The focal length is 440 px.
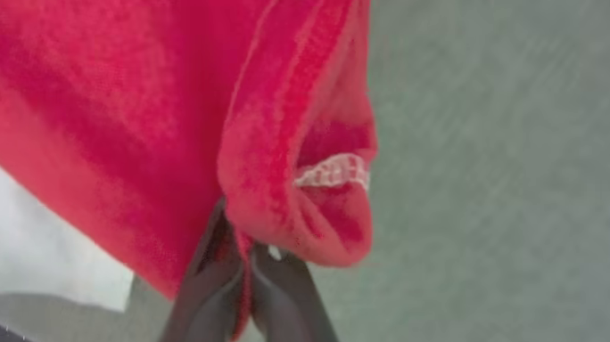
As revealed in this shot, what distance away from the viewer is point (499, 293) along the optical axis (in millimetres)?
167

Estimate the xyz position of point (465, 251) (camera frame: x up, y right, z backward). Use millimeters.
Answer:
(-27, 53, -161)

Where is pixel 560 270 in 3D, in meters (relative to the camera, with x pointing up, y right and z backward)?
(-0.032, 0.083, -0.162)

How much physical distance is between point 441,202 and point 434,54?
4.9cm

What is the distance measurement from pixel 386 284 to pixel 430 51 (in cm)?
8.3

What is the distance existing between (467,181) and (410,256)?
1.29 inches

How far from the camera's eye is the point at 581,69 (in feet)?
0.442

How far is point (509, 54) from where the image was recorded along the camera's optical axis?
0.132 meters

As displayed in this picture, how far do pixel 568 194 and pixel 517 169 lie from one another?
0.061ft

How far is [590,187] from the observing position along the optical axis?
150 mm

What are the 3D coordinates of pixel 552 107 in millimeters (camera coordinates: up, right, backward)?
(19, 72, -139)

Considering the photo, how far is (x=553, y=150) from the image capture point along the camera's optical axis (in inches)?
5.70

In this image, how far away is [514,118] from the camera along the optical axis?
14.0 cm

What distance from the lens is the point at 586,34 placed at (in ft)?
0.430

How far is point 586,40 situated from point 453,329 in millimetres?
108

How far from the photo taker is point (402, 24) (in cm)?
12.8

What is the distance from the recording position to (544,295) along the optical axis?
0.167m
